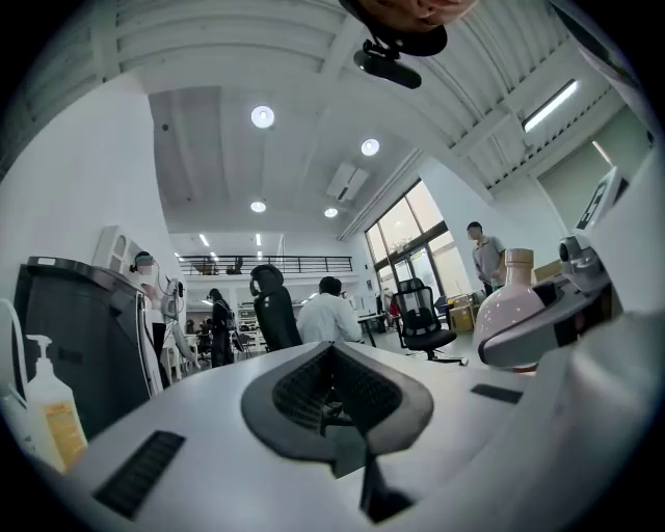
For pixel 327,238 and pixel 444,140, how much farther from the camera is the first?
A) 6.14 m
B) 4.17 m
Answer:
A
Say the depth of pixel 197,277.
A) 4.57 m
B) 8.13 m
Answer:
A
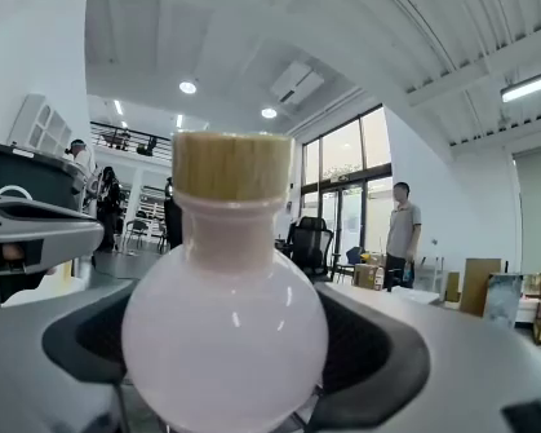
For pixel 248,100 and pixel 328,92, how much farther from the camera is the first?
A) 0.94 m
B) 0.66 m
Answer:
A
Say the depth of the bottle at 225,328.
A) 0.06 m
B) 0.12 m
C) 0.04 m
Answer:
A
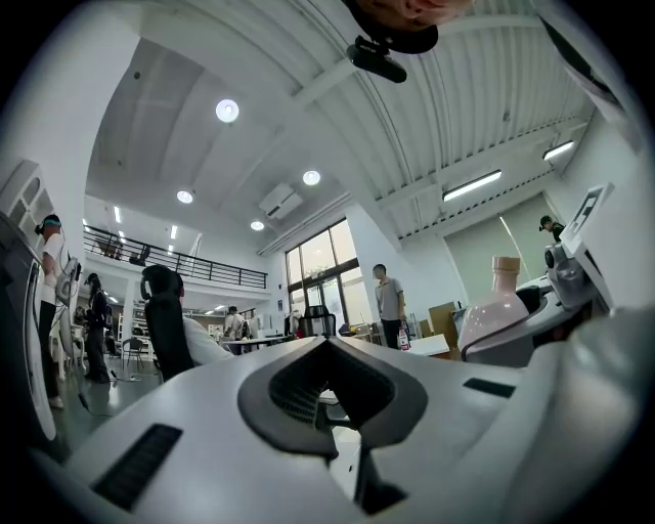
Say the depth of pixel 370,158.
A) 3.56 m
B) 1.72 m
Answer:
B
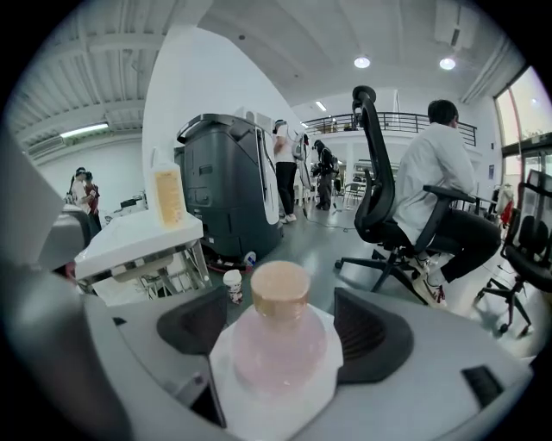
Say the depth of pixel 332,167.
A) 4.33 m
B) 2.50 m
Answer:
B
